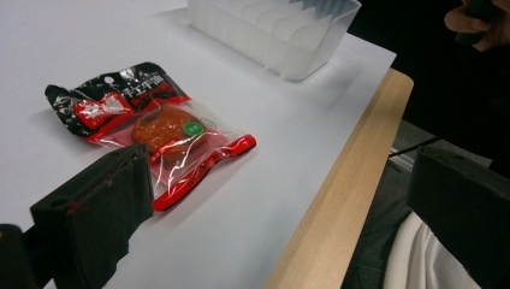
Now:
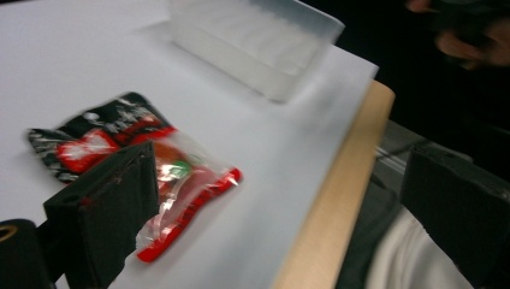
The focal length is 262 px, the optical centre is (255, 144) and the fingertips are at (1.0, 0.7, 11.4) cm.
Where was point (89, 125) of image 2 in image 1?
[106, 88]
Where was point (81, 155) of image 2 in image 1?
[97, 114]
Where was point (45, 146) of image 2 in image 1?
[63, 103]
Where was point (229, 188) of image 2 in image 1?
[241, 152]
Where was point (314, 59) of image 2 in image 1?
[331, 34]
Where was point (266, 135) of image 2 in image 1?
[281, 109]
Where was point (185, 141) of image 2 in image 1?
[198, 107]
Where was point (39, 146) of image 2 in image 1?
[57, 103]
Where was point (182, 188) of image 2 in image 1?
[194, 147]
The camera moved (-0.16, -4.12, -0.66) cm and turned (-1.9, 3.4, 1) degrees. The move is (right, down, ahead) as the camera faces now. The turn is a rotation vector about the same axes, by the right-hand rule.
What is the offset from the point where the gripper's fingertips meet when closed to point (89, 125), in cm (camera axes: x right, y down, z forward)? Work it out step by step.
Match in image 1: (106, 88)
Lens distortion: small
Corrected for the turn = (106, 88) rotated by (1.9, -3.4, -1) degrees = (82, 79)
Parallax in y = 79 - 125 = -46 px
Pixels from centre = 79 - 144 = -65 px
Depth = (focal length · move down - pixels from centre · move ahead) / parallax = (262 · (-4.12) - (-65) · (-0.66)) / (-46) = (-1079.44 - 42.9) / (-46) = -1122.34 / (-46) = 24.4 cm
Right of the camera = (x - centre x) · depth / focal length = (89 - 255) · 24.4 / 262 = -15.5 cm
Down from the camera = (y - centre y) · depth / focal length = (125 - 144) · 24.4 / 262 = -1.8 cm
Offset = (right, down, depth) - fingertips = (-15.5, -1.8, 24.4) - (1.0, 0.7, 11.4) = (-16.5, -2.5, 13.0) cm
Between the fingers? no
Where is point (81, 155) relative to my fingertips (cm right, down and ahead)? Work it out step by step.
Match in image 1: (97, 114)
Lens distortion: small
Corrected for the turn = (97, 114) rotated by (1.9, -3.4, -1) degrees = (74, 107)
Parallax in y = 107 - 155 = -48 px
Pixels from centre = 107 - 144 = -37 px
Depth = (focal length · move down - pixels from centre · move ahead) / parallax = (262 · (-4.12) - (-37) · (-0.66)) / (-48) = (-1079.44 - 24.42) / (-48) = -1103.86 / (-48) = 23.0 cm
Right of the camera = (x - centre x) · depth / focal length = (81 - 255) · 23.0 / 262 = -15.3 cm
Down from the camera = (y - centre y) · depth / focal length = (155 - 144) · 23.0 / 262 = 1.0 cm
Offset = (right, down, depth) - fingertips = (-15.3, 1.0, 23.0) - (1.0, 0.7, 11.4) = (-16.3, 0.3, 11.6) cm
Between the fingers? no
